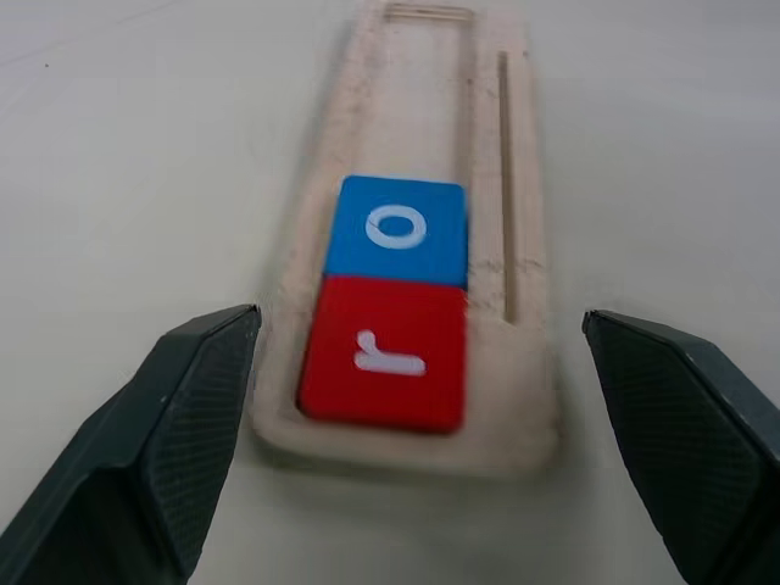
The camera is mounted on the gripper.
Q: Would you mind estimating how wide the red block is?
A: About 30mm, judging by the image.
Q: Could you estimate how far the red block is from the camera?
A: I'd estimate 92mm.
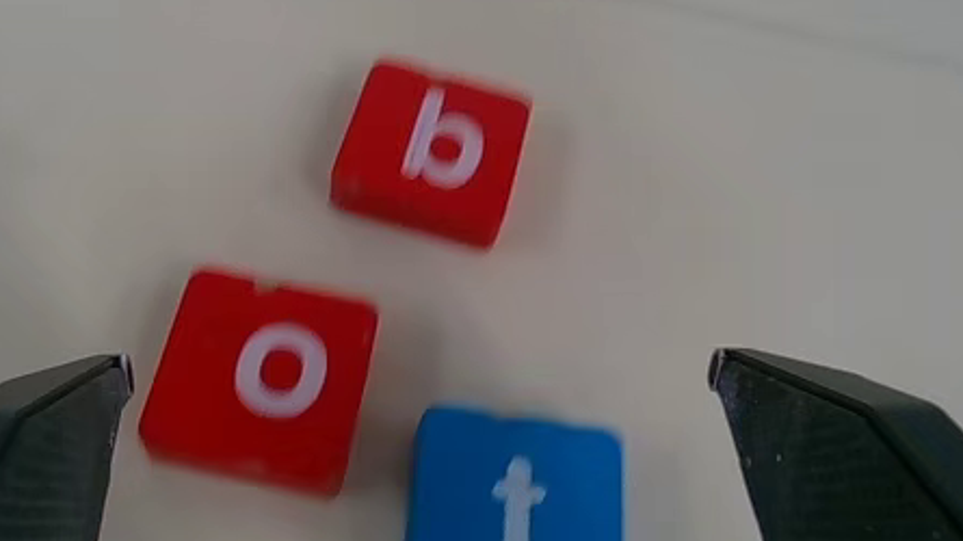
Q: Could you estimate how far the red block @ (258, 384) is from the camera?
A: I'd estimate 133mm.
